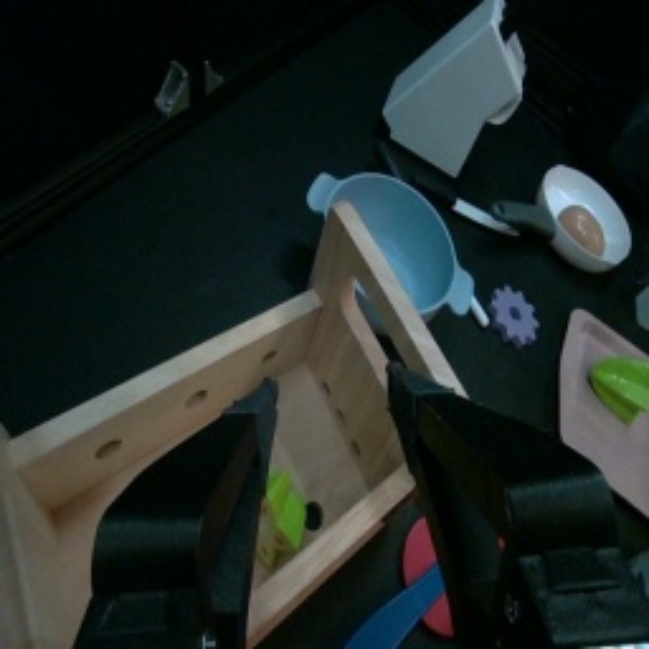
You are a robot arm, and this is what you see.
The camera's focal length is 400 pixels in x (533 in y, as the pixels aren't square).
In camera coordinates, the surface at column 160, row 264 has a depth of 33 cm.
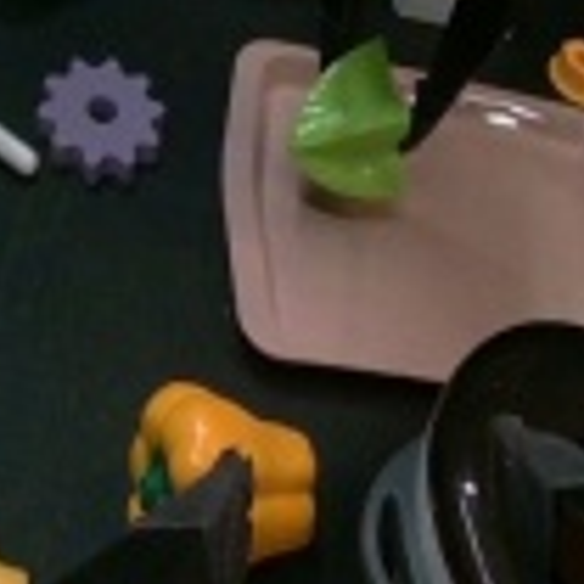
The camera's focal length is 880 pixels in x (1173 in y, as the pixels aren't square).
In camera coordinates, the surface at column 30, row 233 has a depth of 34 cm.
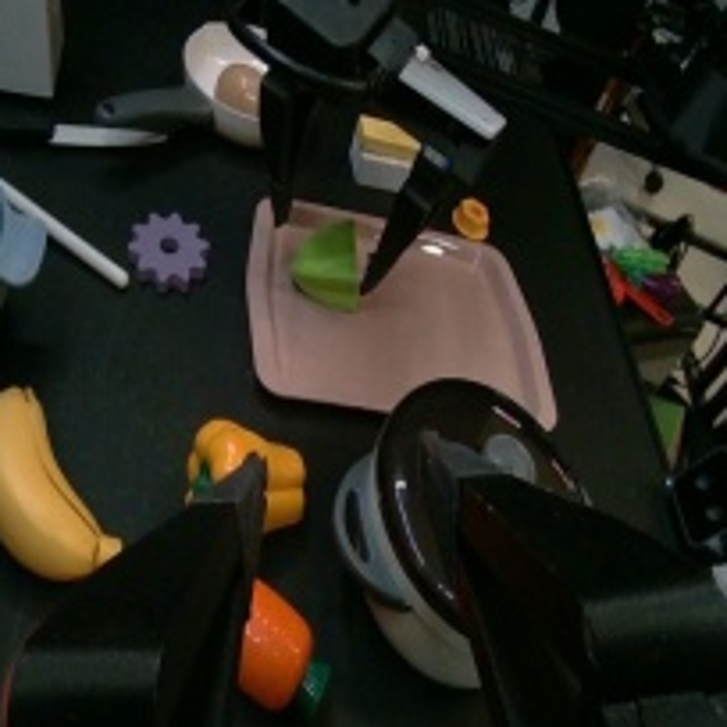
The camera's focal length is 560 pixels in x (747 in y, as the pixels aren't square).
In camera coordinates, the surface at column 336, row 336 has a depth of 37 cm.
